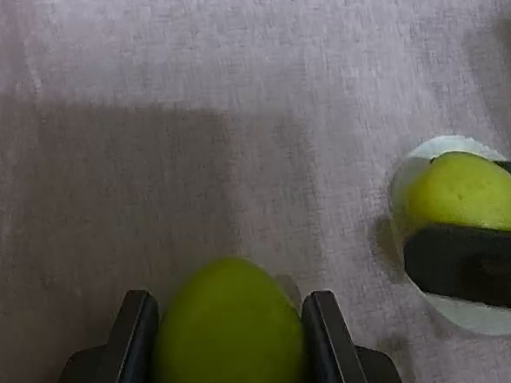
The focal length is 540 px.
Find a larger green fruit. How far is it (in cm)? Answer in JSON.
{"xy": [228, 376], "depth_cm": 9.3}
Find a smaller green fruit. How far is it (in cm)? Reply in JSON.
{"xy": [461, 188], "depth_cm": 13.5}
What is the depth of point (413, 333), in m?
0.14
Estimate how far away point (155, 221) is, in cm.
13.7
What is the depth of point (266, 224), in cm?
14.5
